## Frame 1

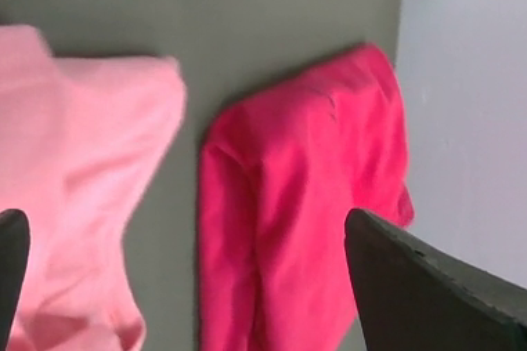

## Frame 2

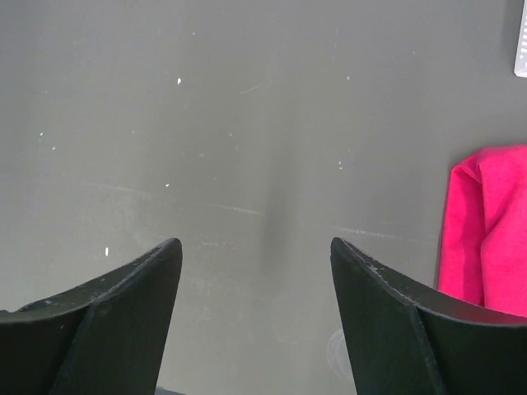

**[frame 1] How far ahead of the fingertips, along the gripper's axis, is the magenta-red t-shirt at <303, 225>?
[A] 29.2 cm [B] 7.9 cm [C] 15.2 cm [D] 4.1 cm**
[B]

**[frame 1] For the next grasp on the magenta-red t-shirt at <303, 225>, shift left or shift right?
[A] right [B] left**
[A]

